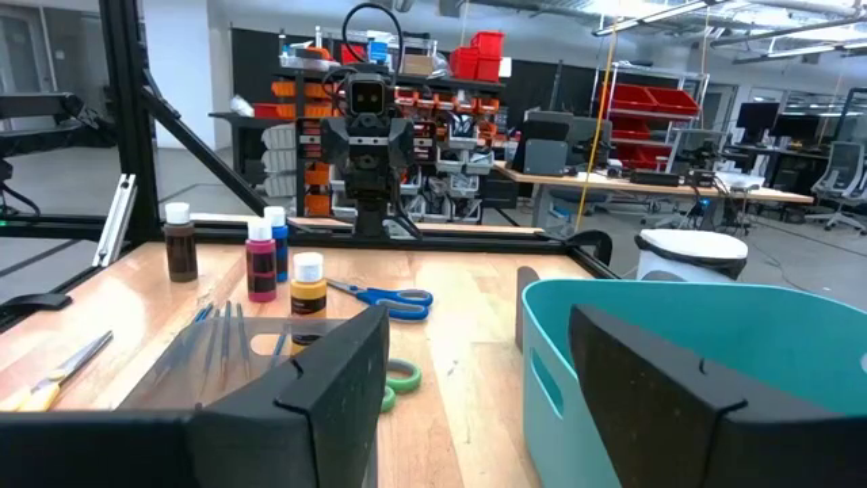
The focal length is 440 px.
Input: does the gripper need to shift left to line up with the white cap at <308, 259>
Write 1 for yes and 0 for no.
Output: 1
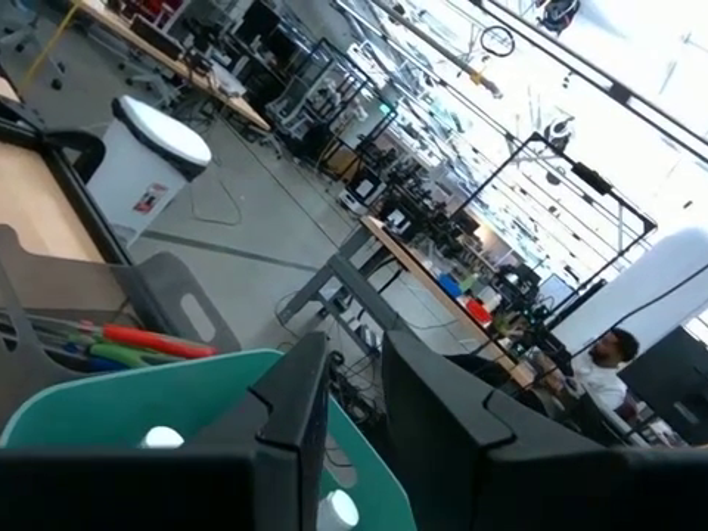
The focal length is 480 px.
Input: does the gripper need to shift left to line up with the teal bin at <92, 412>
Write 1 for yes and 0 for no.
Output: 1
